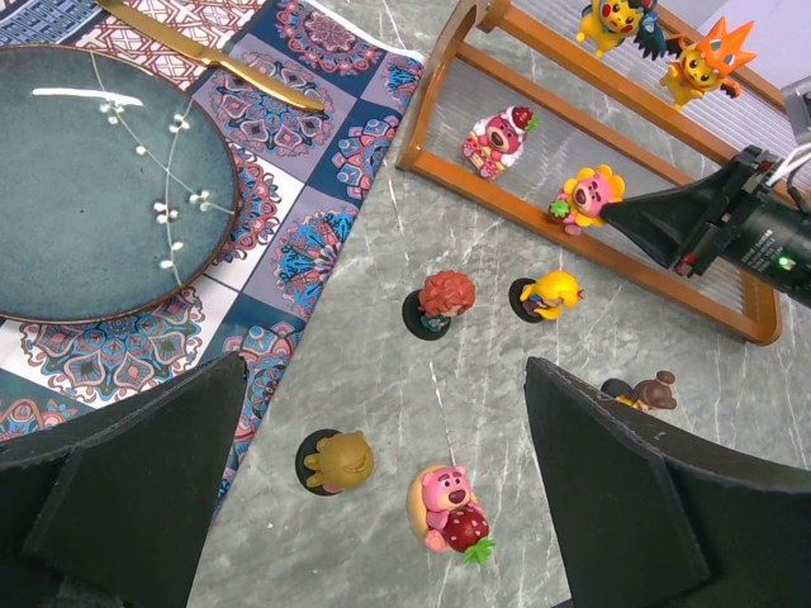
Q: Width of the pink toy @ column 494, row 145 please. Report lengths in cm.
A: Just about 5 cm.
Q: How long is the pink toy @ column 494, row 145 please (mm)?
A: It's about 72 mm long.
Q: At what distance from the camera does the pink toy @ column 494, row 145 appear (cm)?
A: It's about 46 cm away.
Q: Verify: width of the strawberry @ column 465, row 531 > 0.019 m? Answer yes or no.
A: Yes
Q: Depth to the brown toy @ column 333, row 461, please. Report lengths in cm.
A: Close to 32 cm.
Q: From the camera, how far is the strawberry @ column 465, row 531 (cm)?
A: 34 cm.
